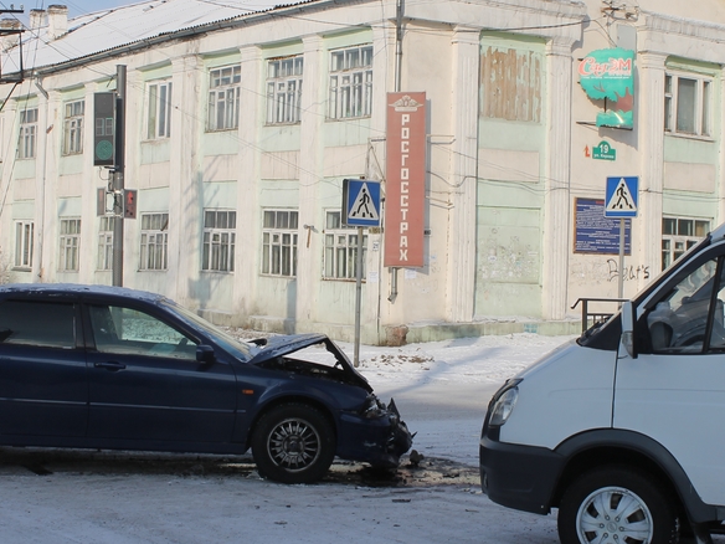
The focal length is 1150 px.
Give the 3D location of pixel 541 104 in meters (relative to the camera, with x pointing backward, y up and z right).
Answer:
(-26.26, 3.81, 4.10)

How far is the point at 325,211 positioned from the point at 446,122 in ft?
11.6

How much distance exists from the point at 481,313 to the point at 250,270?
6157 millimetres

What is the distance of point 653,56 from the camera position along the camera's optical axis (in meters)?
28.0

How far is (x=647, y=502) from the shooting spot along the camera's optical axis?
650cm

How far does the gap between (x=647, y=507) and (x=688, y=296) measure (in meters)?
1.22

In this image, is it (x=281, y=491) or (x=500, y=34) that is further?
(x=500, y=34)

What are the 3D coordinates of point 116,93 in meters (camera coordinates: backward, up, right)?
(-22.68, 3.51, -4.86)

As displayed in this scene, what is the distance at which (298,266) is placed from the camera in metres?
26.8

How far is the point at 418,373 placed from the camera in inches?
772

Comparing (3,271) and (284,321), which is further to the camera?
(3,271)

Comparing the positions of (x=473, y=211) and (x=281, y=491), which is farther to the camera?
(x=473, y=211)

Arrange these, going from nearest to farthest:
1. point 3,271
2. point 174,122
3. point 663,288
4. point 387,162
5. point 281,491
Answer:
1. point 663,288
2. point 281,491
3. point 387,162
4. point 174,122
5. point 3,271

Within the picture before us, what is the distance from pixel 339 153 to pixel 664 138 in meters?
8.41

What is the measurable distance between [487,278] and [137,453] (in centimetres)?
1571

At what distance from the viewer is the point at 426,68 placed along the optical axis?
2455 cm

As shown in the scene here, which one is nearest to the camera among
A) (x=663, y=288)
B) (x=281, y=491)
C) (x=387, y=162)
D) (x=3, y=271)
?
(x=663, y=288)

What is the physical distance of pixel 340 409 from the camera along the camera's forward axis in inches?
365

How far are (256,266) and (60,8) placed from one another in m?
20.7

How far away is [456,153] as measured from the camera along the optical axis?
24.9m

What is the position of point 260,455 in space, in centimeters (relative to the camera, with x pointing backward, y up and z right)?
(-920, -146, -82)

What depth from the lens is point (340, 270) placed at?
25.8m

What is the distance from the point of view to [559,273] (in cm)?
2647
